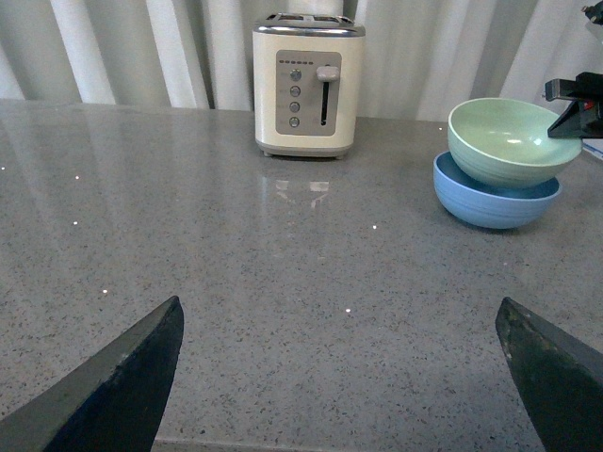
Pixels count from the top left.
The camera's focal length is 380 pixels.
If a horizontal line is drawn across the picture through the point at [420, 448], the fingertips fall above it.
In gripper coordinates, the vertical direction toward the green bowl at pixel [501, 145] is down.
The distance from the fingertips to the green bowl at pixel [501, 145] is 17.6 inches.
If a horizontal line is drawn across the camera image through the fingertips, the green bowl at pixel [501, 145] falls above it.
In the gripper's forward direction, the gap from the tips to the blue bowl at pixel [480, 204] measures 10.4 inches.
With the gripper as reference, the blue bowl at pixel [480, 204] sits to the right.
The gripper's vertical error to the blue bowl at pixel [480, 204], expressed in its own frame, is 3.8 inches down.
